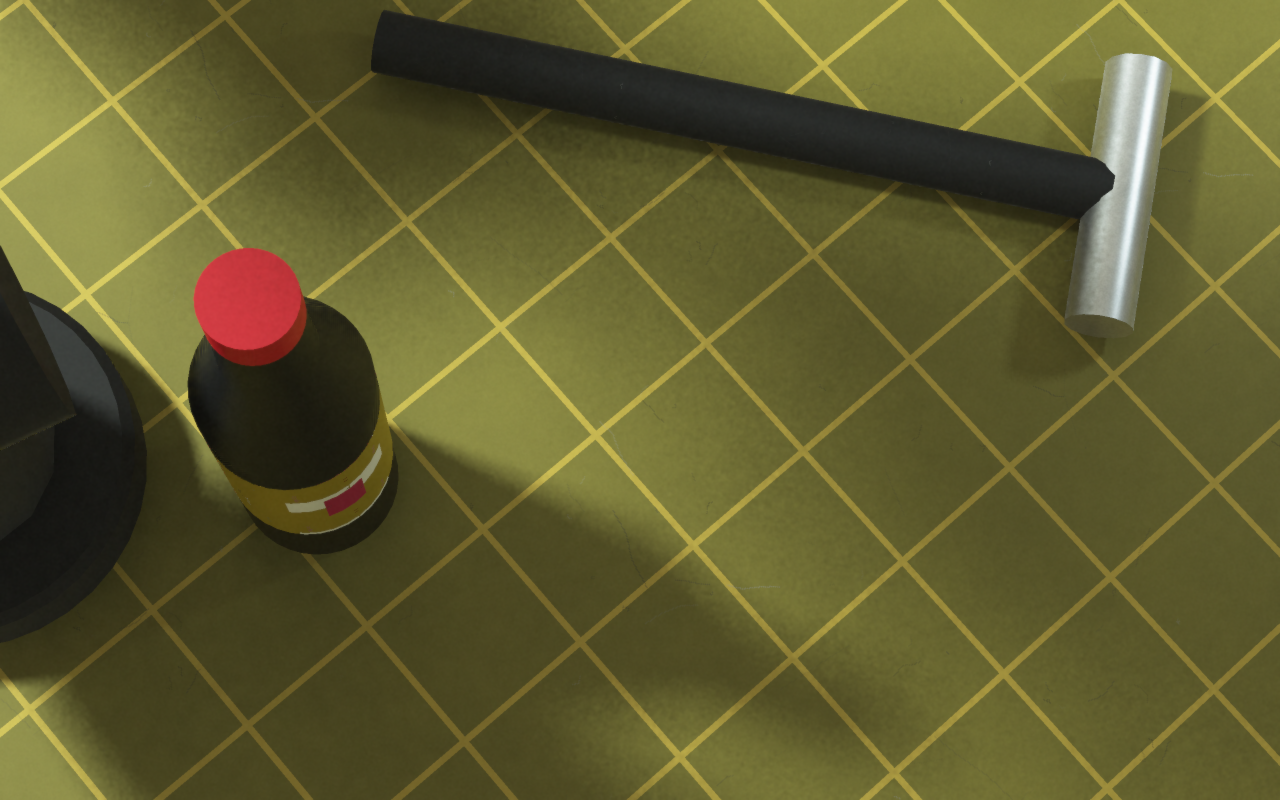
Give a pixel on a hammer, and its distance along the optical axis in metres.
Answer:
(844, 138), 0.877 metres

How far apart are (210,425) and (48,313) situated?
0.154 m

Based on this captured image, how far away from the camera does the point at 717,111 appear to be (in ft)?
2.877

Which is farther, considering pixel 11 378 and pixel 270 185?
pixel 270 185

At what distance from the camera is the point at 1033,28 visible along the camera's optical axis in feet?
3.016

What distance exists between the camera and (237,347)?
0.631 meters

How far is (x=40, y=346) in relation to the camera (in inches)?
27.29

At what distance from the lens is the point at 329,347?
69.4cm

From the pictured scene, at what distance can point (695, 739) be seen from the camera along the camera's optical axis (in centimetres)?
84.0

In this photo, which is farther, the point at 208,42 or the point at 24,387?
the point at 208,42

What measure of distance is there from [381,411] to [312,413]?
0.062 metres

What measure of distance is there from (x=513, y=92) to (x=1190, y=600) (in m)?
0.327

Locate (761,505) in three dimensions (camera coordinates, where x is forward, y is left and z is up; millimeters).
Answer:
(864, -47, -40)

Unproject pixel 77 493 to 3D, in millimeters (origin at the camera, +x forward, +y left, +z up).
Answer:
(816, 204, -34)

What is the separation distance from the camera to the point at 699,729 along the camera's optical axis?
2.760ft

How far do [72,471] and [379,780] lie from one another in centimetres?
15.9

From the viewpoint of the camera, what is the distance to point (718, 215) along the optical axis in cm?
89.2

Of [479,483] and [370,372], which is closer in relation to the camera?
[370,372]
